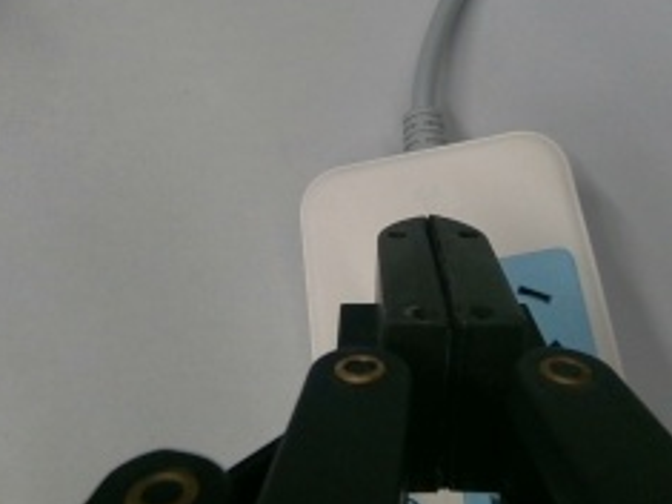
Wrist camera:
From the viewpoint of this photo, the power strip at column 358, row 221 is 16 cm away.
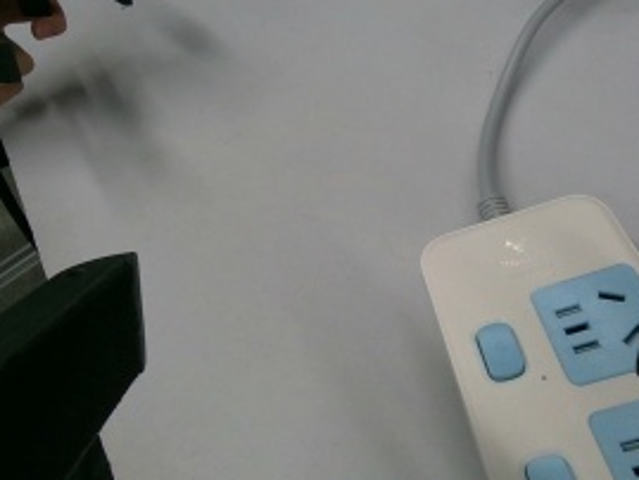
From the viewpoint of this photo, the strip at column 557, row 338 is 16 cm away.
